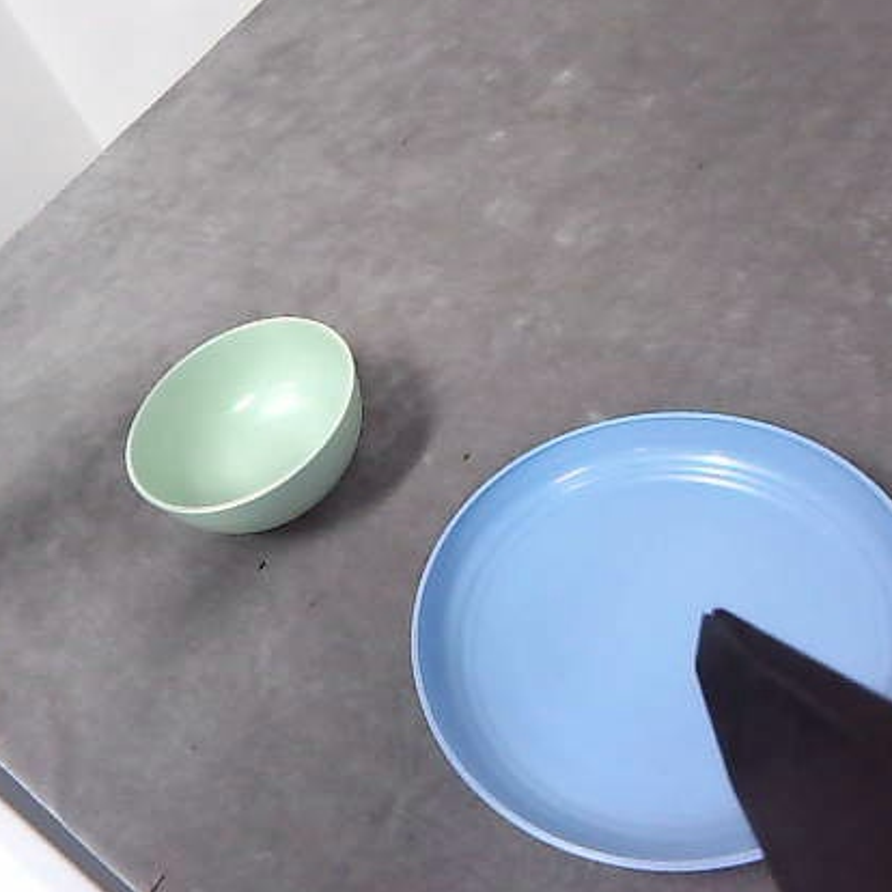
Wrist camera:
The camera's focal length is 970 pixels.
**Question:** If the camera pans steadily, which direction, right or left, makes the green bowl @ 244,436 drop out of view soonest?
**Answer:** Right.

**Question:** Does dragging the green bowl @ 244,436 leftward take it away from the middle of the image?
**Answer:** Yes.

